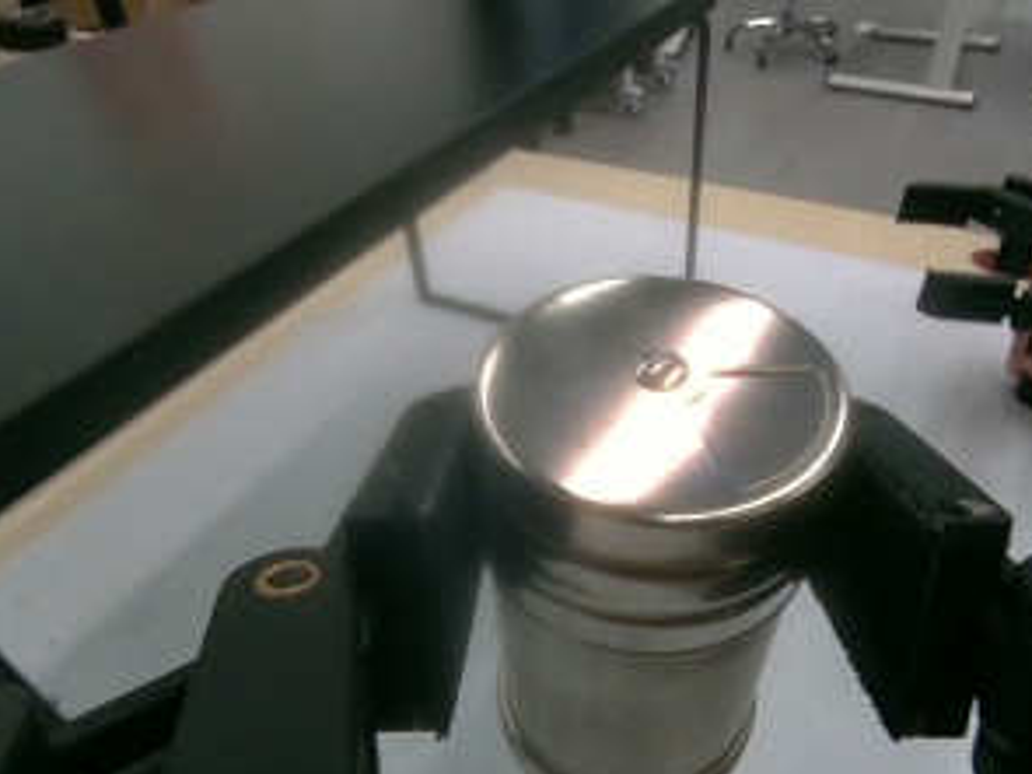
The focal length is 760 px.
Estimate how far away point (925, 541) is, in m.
0.07
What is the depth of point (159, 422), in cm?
45.4
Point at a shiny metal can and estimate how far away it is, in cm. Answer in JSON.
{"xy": [662, 401], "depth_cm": 8.1}
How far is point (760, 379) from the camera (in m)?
0.08
